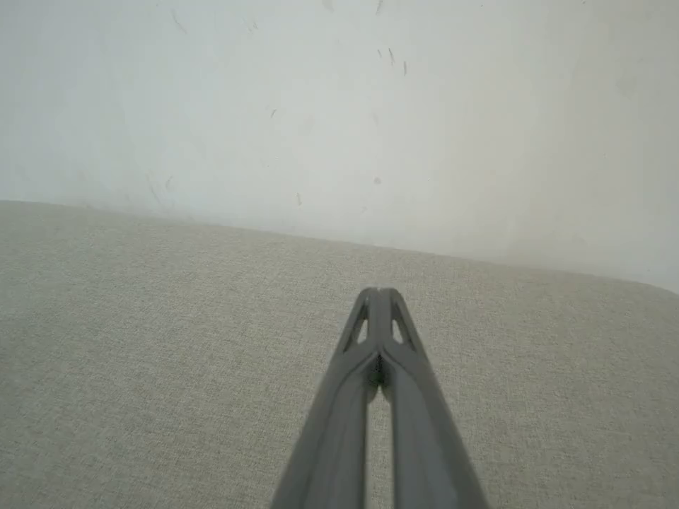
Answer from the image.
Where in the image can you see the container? no container visible
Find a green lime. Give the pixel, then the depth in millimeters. no green lime in this image
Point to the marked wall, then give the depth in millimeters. (425,105), 432 millimeters
